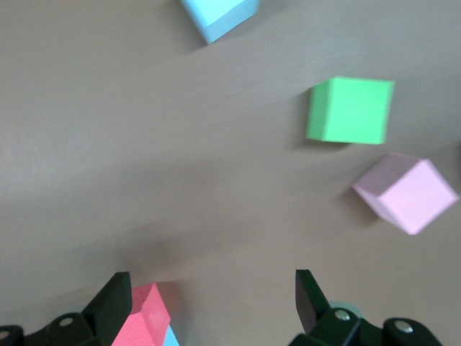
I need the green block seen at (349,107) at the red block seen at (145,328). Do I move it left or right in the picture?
left

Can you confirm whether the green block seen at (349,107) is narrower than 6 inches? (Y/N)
Y.

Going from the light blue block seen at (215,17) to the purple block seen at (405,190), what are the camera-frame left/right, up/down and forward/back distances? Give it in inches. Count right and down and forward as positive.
[+7.8, +6.4, +1.2]

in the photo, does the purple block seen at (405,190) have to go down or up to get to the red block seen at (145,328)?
down

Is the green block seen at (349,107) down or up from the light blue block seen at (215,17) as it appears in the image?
down

